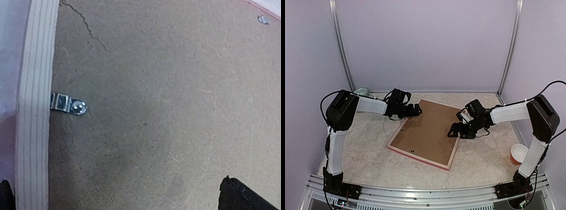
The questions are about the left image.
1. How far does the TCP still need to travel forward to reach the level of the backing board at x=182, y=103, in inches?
roughly 2.7 in
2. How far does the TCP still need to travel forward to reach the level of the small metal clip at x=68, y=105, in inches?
roughly 1.7 in
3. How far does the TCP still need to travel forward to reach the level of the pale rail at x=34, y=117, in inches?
roughly 1.1 in
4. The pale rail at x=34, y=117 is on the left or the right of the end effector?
left
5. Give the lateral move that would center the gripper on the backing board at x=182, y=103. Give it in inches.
right: 1.7 in
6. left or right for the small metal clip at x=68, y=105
left
